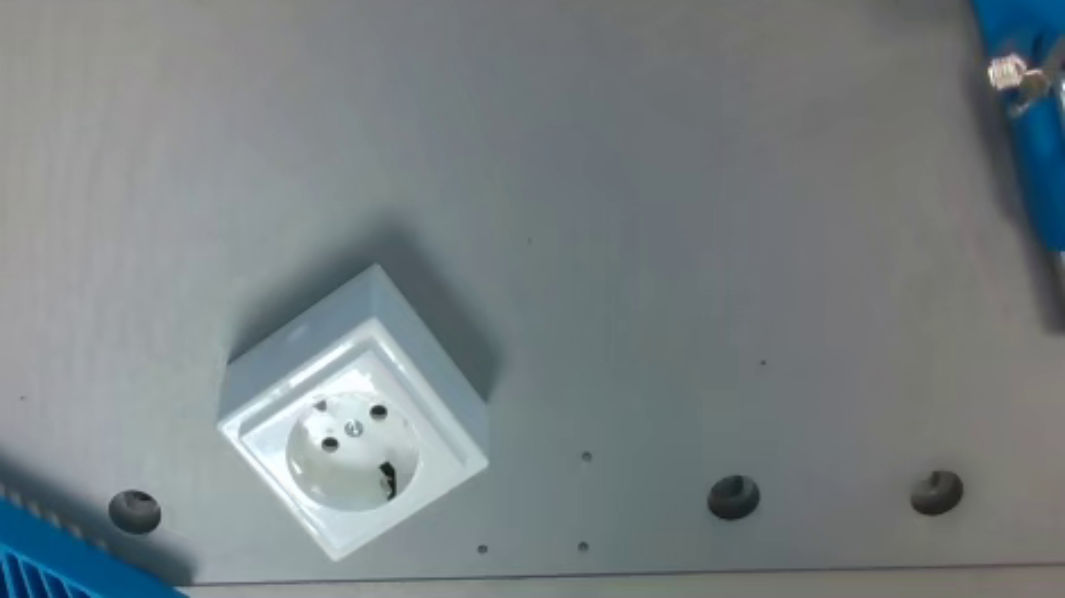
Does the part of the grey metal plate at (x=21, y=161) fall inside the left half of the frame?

yes

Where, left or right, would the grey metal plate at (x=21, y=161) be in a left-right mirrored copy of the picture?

right

